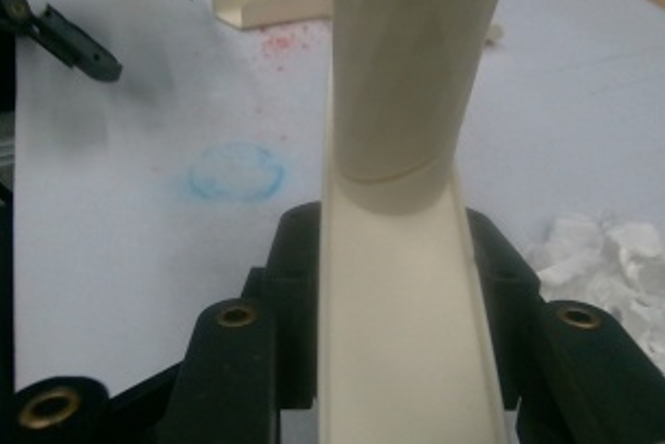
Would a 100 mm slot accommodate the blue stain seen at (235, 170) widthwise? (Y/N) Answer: Y.
